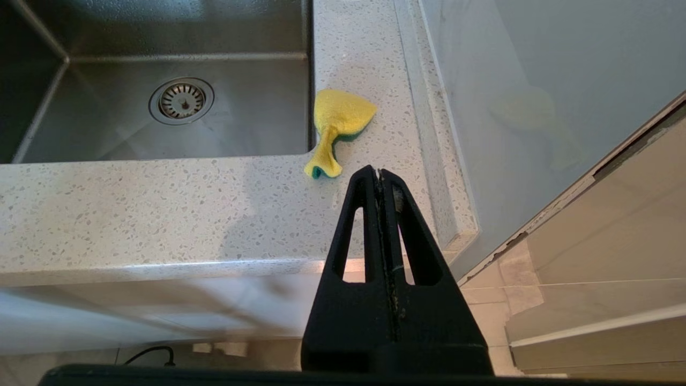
> Please tell me whether the sponge seen at <338, 120> or pixel <489, 166> is farther from the camera.
the sponge seen at <338, 120>
> the depth at pixel <566, 119>?
0.150 m
> How much extra distance from the camera does pixel <322, 111> have compared with pixel <136, 234>?
0.047 m
> Not the pixel distance, the real one: how far is the sponge seen at <338, 120> from pixel <322, 111>?
0.019 m
> the depth at pixel <120, 291>?
0.292 m
> distance from camera to pixel <155, 221>?
0.256 m
